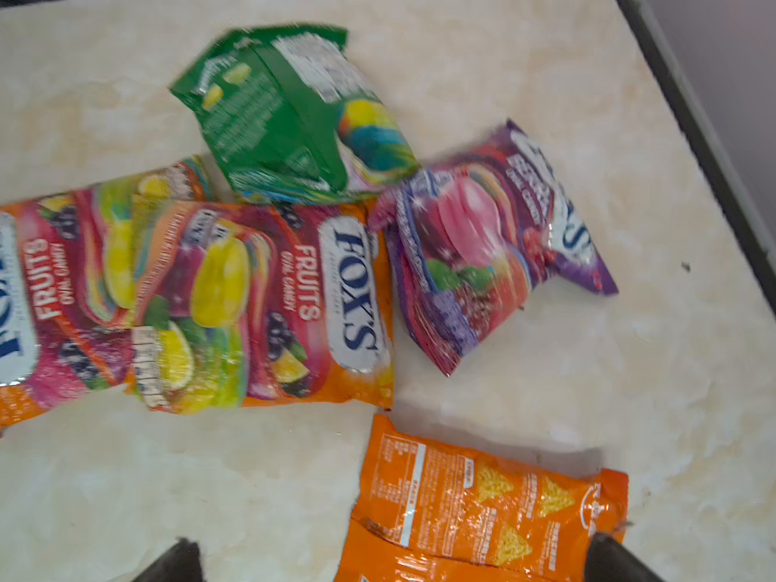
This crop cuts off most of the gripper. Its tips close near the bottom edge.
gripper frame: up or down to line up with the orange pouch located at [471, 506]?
down
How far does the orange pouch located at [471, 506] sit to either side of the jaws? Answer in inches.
1.6 inches to the right
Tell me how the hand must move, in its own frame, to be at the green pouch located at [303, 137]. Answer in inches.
2.4 inches to the left, then 3.2 inches up, then 8.6 inches forward
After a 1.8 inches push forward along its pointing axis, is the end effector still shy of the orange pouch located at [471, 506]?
yep
